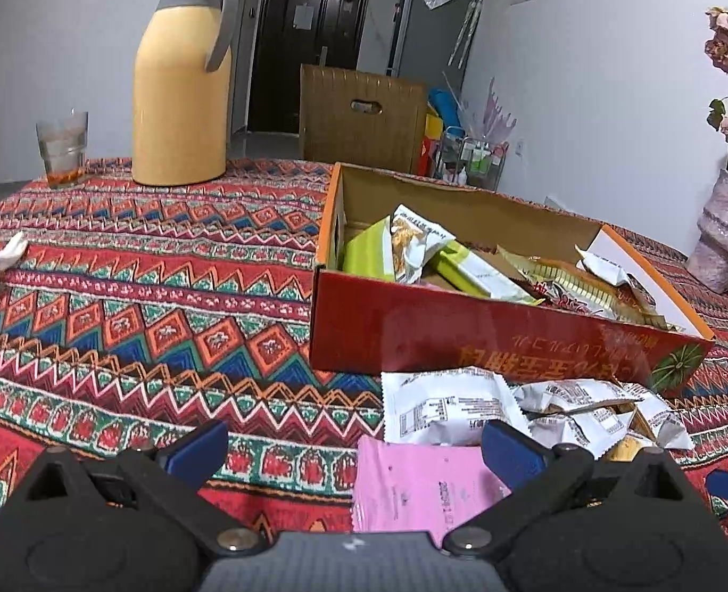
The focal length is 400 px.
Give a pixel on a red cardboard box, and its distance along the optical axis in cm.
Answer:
(469, 337), 22.2 cm

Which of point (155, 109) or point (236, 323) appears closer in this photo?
point (236, 323)

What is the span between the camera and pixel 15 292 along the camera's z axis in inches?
9.53

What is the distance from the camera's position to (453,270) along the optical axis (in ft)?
1.13

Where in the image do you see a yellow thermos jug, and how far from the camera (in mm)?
(179, 82), 403 mm

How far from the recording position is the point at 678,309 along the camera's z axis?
0.28m

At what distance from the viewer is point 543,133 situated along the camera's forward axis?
1568 millimetres

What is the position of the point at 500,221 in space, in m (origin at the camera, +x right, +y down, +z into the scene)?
(0.151, -0.085, 0.420)

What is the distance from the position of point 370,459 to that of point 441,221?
1.001 feet

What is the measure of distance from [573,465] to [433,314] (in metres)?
0.14

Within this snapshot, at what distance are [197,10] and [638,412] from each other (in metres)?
0.61

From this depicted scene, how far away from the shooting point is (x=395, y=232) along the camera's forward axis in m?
0.31

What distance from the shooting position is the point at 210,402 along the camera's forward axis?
0.20m

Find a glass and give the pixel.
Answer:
(63, 148)

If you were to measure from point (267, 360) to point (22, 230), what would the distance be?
14.34 inches

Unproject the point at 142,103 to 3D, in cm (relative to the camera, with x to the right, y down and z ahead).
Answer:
(-28.1, -25.5, 41.2)

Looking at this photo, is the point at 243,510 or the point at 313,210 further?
the point at 313,210

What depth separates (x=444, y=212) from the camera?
0.42 meters

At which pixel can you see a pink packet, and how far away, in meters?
[421, 486], 0.159 meters

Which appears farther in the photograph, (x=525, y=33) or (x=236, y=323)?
(x=525, y=33)

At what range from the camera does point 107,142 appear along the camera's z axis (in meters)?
2.26
